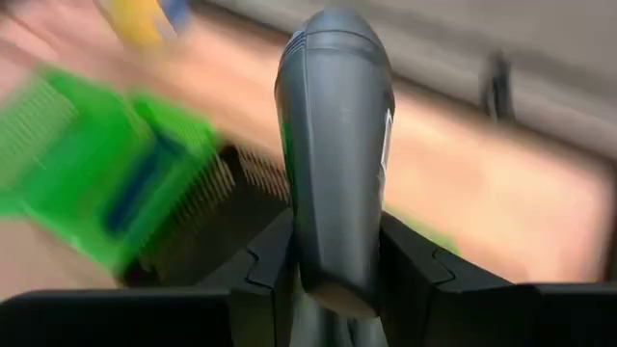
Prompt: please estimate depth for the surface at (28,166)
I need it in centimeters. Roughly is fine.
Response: roughly 36 centimeters

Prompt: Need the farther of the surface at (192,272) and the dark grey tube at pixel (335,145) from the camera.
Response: the surface at (192,272)

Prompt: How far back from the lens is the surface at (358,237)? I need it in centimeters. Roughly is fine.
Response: roughly 8 centimeters

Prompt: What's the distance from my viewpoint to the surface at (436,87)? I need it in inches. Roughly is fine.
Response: roughly 14 inches

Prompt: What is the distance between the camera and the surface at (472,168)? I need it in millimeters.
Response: roughly 325 millimeters

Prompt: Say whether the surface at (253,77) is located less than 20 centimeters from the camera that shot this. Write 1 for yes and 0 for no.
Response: 0

